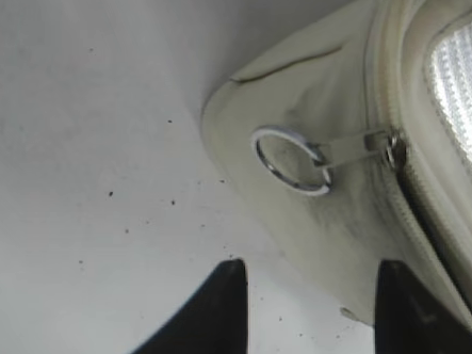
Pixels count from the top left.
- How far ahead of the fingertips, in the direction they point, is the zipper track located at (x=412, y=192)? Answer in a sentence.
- Projected onto the approach axis, the distance from the fingertips to the zipper track located at (x=412, y=192) comes to 3 cm.
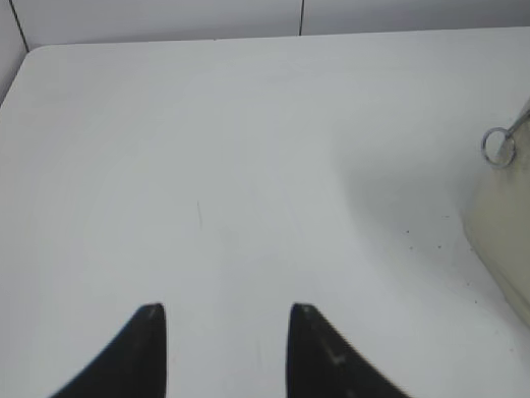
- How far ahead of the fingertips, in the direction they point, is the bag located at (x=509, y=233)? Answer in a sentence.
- Projected onto the approach axis, the distance from the fingertips to the bag located at (x=509, y=233) comes to 26 cm.
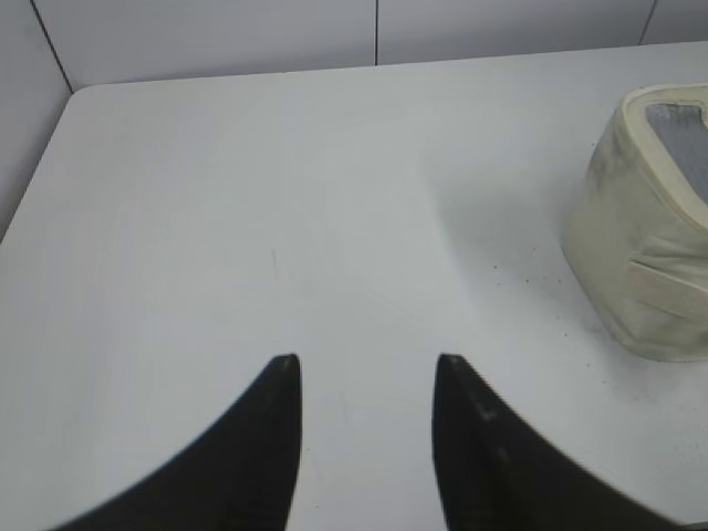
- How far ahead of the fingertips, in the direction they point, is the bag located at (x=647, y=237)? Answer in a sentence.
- Projected onto the approach axis, the distance from the fingertips to the bag located at (x=647, y=237) comes to 22 cm.
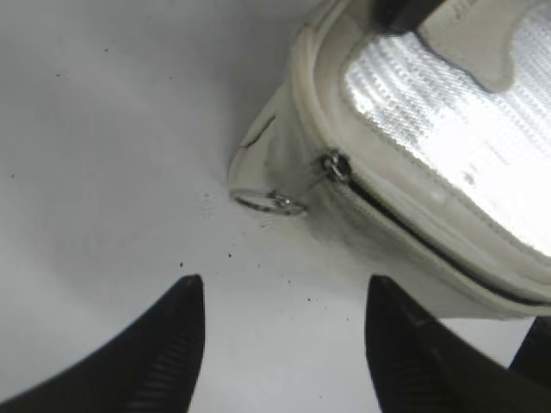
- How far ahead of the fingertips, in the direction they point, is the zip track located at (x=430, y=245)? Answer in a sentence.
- Projected onto the approach axis, the distance from the fingertips to the zip track located at (x=430, y=245) comes to 2 cm.
